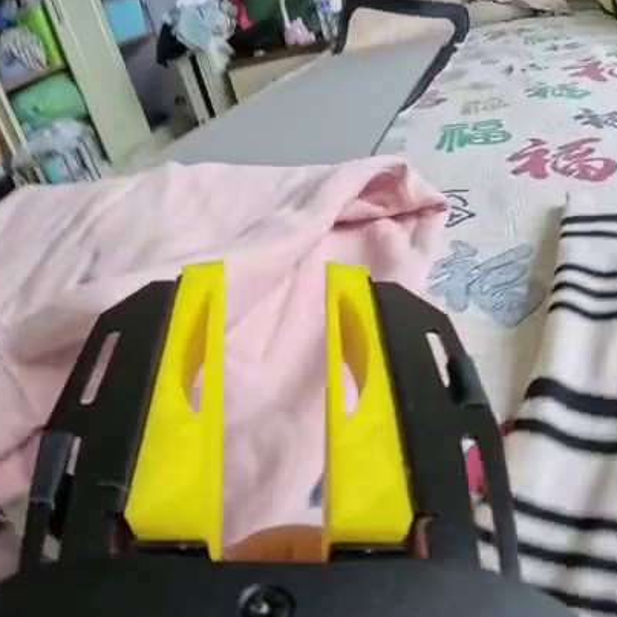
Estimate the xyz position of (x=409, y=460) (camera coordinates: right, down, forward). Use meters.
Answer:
(0.018, 0.026, 0.072)

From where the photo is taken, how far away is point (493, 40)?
105.3 cm

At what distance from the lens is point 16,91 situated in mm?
1872

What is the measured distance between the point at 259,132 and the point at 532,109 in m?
0.405

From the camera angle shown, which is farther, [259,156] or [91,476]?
[259,156]

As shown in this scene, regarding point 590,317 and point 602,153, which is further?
point 602,153

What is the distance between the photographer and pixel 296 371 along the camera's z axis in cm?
23.1

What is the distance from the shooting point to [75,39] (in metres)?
1.959

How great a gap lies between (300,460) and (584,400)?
0.140m

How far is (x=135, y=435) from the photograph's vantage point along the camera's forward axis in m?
0.071

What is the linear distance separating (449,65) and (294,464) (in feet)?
3.255

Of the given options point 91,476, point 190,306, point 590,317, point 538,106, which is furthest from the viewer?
point 538,106

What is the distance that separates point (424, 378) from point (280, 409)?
5.56 inches

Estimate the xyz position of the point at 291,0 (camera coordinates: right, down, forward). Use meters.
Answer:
(-0.060, -1.482, 1.756)

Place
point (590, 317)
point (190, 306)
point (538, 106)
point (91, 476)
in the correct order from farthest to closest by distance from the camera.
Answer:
point (538, 106)
point (590, 317)
point (190, 306)
point (91, 476)

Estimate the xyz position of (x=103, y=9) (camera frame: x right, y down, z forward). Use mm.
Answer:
(-1259, -1841, 2073)

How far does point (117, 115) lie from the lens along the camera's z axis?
235.0 cm

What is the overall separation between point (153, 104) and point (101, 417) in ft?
10.752

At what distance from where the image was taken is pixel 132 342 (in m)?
0.088

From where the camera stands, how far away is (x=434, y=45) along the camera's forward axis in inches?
45.27

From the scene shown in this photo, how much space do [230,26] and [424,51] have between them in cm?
136.2

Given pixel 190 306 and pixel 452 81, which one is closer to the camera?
pixel 190 306

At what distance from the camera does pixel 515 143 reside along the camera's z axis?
1.427 feet
